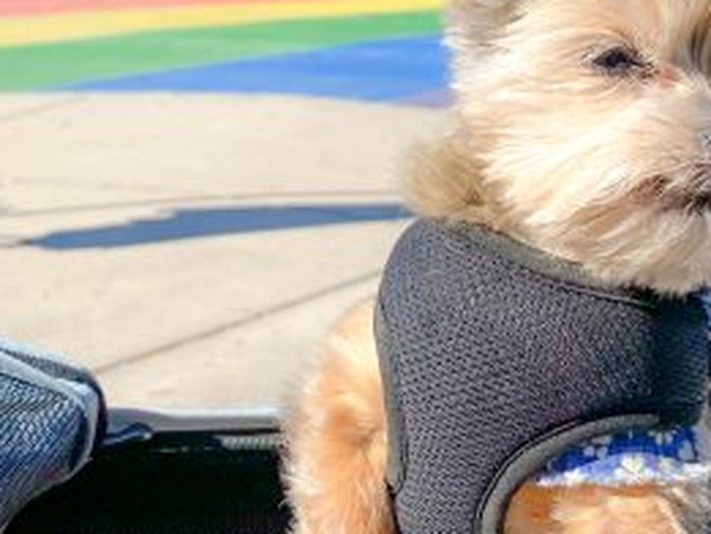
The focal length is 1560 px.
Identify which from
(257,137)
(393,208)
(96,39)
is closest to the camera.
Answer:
(393,208)

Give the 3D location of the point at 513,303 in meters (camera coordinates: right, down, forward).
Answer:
(0.18, 0.04, 1.77)

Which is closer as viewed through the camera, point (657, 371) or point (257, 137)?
point (657, 371)

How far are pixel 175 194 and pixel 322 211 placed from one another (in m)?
0.80

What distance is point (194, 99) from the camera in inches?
414

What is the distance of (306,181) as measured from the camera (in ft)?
25.3

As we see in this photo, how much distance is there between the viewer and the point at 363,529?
1.90 m

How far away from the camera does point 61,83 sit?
11854mm

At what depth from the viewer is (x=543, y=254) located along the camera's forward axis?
182 cm

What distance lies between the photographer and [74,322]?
5224 mm

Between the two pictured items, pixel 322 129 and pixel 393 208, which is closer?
pixel 393 208

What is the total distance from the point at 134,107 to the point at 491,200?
8.48 m

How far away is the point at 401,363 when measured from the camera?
1817 millimetres

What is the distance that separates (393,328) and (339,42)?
1341 centimetres

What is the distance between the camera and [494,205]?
6.25 feet

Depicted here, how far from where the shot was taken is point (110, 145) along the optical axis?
8736 millimetres

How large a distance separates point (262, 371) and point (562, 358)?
2.99 metres

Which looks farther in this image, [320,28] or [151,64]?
[320,28]

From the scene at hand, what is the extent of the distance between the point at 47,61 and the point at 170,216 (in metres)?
7.15

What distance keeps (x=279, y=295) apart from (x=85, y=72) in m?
7.50

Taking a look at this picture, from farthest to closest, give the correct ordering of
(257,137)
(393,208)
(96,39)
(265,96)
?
(96,39) → (265,96) → (257,137) → (393,208)

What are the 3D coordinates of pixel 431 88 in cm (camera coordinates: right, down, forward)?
(55, -128, 1114)

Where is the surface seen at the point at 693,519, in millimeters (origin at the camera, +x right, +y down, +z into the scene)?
(369, 276, 1695)
